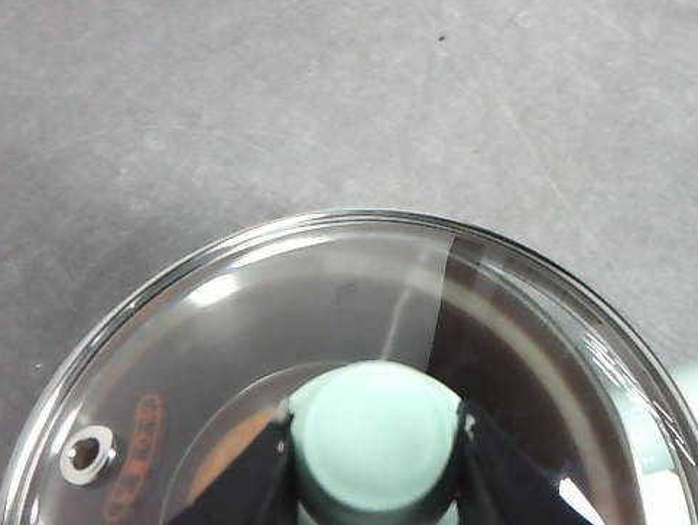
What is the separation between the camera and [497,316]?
6.89 inches

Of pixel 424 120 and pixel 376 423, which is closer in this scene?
pixel 376 423

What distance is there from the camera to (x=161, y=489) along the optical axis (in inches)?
6.32

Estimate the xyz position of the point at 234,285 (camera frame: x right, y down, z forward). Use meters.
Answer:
(-0.031, 0.006, 0.177)

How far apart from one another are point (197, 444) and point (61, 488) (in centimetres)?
3.1

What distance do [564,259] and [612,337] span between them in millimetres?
188

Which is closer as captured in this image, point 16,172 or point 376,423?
point 376,423

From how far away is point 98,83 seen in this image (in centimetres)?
39.9

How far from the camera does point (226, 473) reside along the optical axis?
9.6 centimetres

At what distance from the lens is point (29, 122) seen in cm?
38.6

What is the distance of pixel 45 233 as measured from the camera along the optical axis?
35.3cm

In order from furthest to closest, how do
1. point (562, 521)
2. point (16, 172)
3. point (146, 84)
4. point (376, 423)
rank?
point (146, 84), point (16, 172), point (376, 423), point (562, 521)

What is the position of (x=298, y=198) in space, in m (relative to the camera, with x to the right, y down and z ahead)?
(-0.028, -0.035, 0.364)

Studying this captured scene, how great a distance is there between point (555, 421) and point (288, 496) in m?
0.087

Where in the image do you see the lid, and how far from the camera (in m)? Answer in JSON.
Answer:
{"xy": [338, 316], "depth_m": 0.180}

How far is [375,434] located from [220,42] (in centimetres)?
35.7

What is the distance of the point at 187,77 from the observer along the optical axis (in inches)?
15.82

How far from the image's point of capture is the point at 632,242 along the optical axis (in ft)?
1.159
